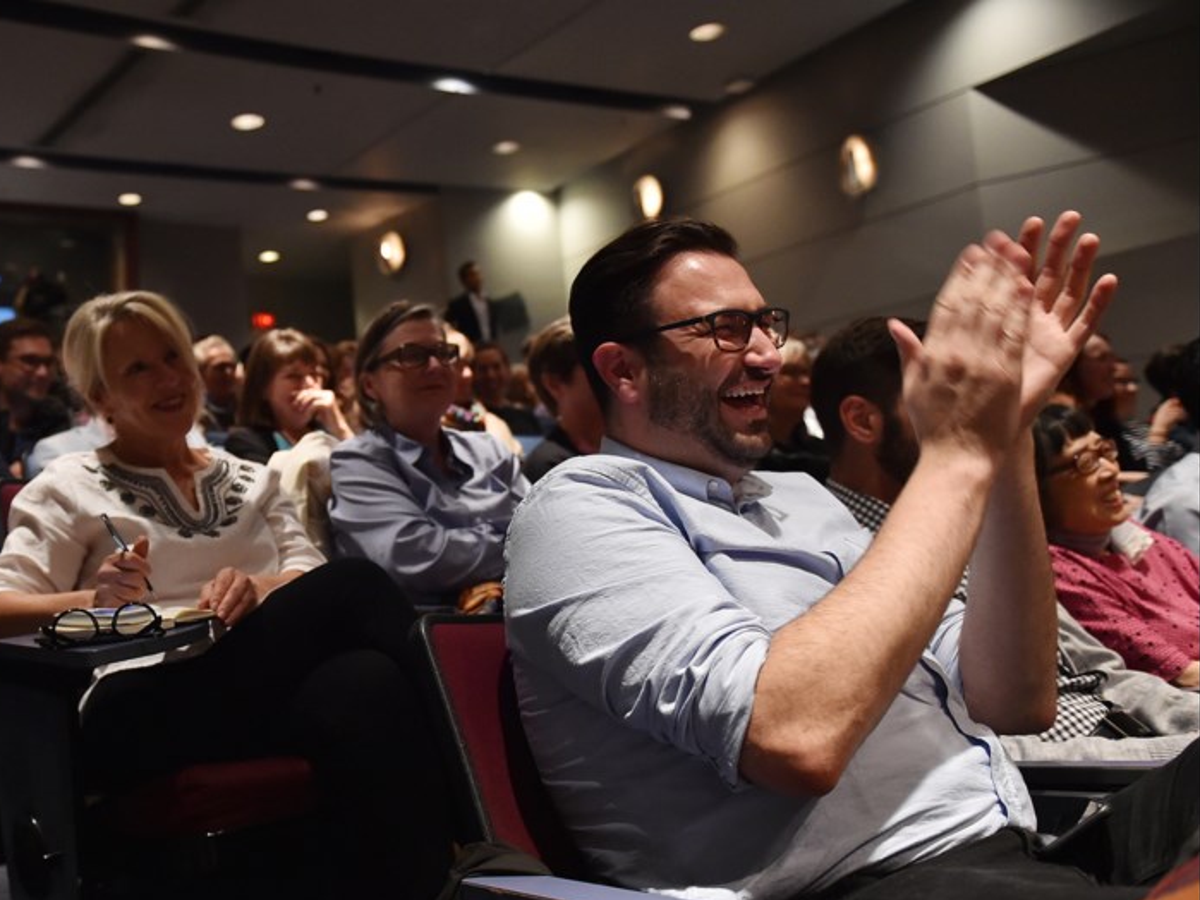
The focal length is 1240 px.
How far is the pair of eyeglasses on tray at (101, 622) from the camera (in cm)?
178.5
